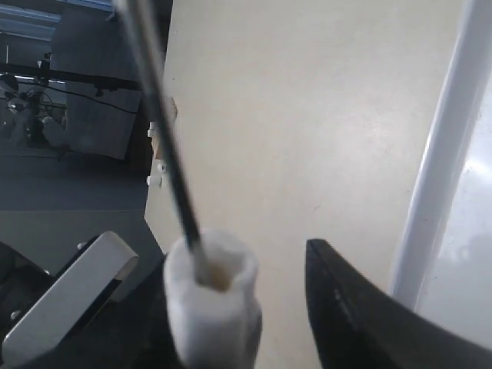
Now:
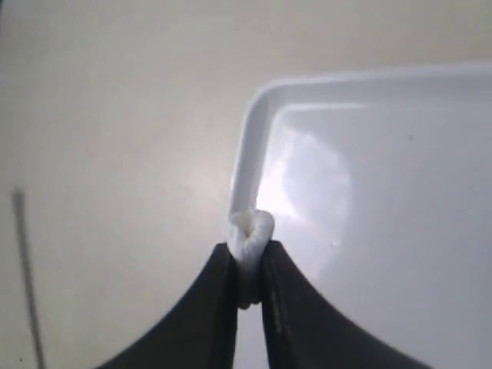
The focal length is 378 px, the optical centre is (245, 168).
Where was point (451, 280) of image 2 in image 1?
out of view
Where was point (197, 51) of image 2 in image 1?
out of view
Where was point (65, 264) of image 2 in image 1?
[239, 182]
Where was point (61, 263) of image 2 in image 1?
[235, 180]
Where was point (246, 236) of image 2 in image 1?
moved
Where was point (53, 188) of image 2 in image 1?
[229, 112]
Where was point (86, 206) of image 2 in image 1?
[260, 127]
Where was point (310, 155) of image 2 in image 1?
out of view
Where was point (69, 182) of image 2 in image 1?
[244, 105]
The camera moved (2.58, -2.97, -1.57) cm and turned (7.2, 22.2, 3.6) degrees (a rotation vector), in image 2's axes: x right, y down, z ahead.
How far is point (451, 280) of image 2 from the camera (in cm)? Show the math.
In image 1: out of view, so can't triangulate
Depth ≈ 16.8 cm
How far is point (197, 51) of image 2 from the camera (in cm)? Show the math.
In image 1: out of view, so can't triangulate
Depth ≈ 31.1 cm
